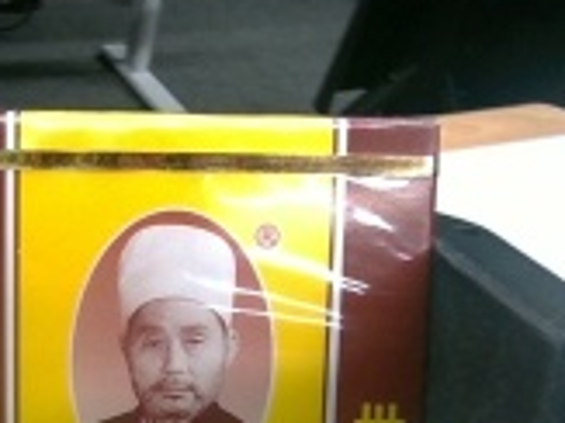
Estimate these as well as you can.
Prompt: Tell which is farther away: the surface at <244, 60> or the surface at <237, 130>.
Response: The surface at <244, 60>

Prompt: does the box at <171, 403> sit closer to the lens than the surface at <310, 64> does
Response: Yep

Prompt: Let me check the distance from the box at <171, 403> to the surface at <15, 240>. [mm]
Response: Approximately 27mm

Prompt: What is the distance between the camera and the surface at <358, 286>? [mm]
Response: Approximately 95mm

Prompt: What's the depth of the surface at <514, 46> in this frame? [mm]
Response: Approximately 1489mm

